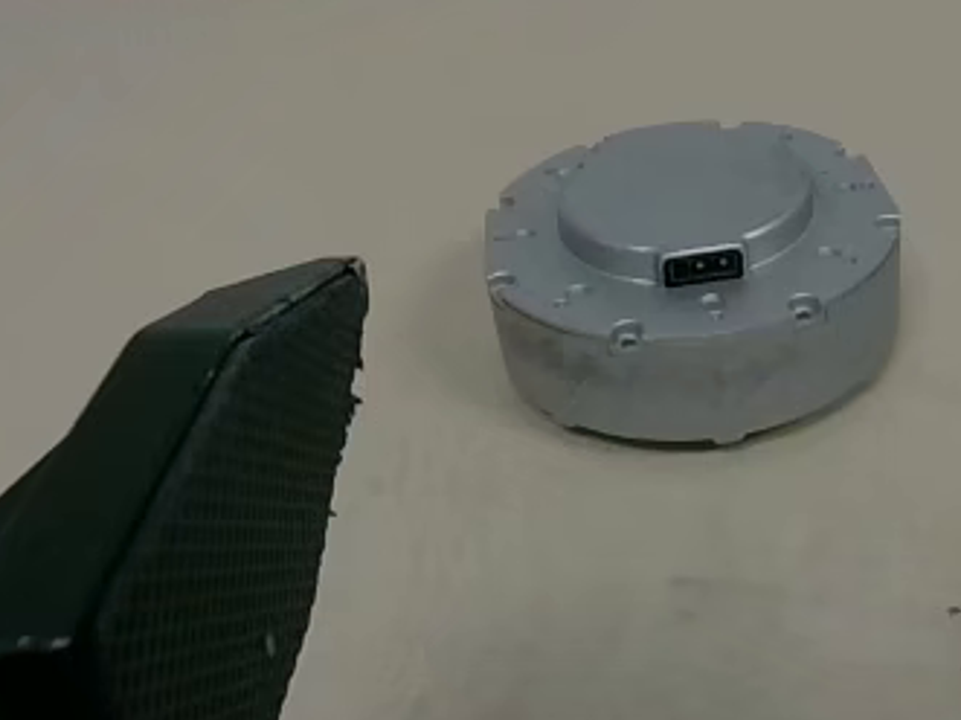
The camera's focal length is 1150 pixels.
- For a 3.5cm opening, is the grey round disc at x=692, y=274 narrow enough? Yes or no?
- No.
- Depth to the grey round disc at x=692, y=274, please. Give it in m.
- 0.218m.
